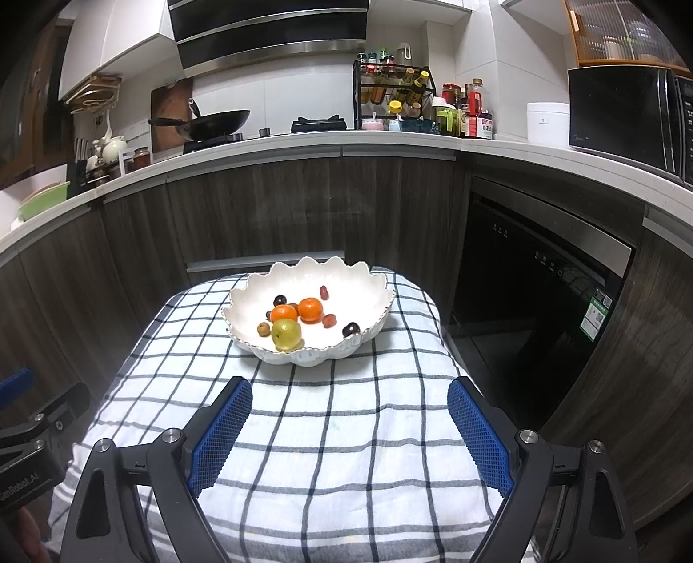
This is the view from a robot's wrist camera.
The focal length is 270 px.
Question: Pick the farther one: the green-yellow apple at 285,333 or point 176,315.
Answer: point 176,315

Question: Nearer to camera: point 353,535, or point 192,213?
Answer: point 353,535

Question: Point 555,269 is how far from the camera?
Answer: about 42.6 centimeters

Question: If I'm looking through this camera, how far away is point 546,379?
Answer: about 45.4 centimeters

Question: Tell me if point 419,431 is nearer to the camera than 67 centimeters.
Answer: yes

